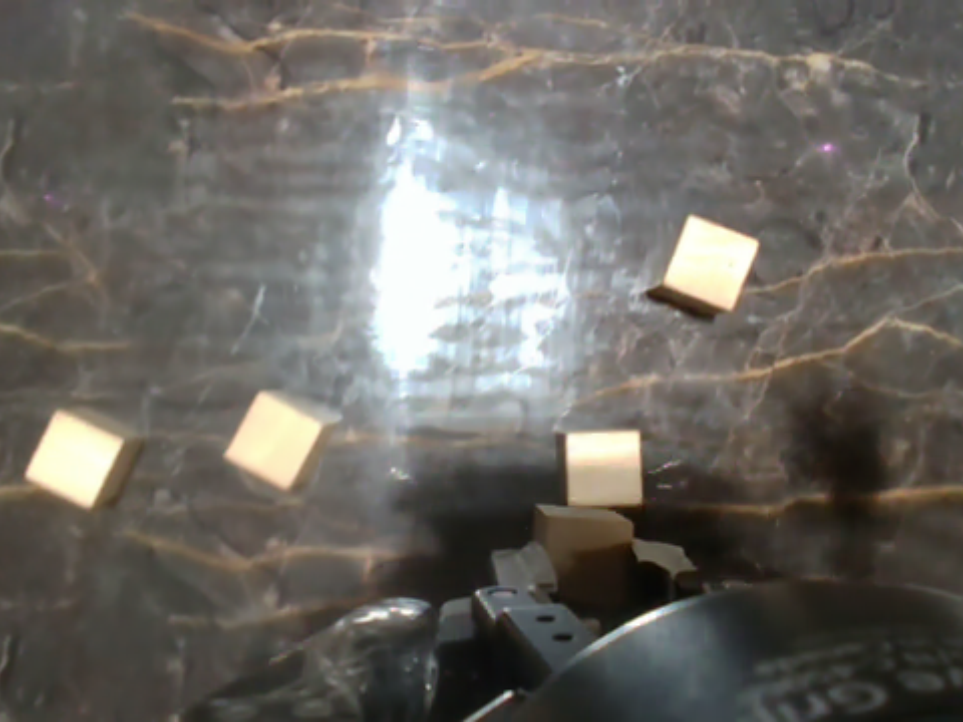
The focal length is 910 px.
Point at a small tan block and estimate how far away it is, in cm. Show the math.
Pixel: (283, 432)
Edges: (260, 478), (301, 400)
Span in pixels = √((301 − 260)² + (478 − 400)²) = 88 px
True span ≈ 2.3 cm
Depth = focal length × true span / span in pixels = 910 × 2.3 / 88 = 23.8 cm
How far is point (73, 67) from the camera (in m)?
0.261
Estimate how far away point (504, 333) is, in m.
0.259
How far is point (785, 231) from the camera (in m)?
0.258
